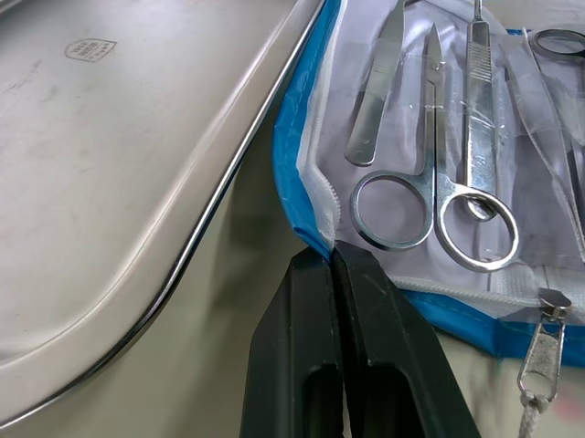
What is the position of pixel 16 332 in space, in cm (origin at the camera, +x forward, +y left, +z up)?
(8.4, 6.5, -2.7)

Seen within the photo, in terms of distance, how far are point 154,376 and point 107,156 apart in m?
0.079

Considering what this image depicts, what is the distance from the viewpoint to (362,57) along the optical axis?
0.497 feet

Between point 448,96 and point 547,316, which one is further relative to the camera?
point 448,96

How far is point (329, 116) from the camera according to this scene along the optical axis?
5.13 inches

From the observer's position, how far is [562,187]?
11.6cm

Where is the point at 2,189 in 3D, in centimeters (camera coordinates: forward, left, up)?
(12.1, 9.9, 1.0)

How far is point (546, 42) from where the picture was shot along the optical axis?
0.174m

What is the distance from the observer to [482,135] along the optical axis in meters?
0.130

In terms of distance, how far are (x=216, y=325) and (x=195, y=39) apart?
0.477ft

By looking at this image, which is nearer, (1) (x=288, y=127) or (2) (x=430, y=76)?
(1) (x=288, y=127)

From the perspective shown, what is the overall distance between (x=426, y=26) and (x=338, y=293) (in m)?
0.155

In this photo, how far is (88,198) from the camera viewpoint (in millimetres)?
117

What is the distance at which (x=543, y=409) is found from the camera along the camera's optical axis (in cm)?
8.1

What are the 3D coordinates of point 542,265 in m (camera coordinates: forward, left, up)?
(0.103, -0.072, -0.014)

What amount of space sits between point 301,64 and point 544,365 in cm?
11.5

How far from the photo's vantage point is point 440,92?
144mm

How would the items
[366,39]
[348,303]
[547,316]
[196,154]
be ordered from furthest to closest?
[366,39]
[196,154]
[547,316]
[348,303]

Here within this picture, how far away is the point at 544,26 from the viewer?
0.612 feet

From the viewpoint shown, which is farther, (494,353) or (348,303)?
(494,353)

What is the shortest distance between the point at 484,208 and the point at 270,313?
8.0cm

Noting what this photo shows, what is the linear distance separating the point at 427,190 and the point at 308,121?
4.3 cm

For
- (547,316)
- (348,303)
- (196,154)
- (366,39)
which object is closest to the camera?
(348,303)
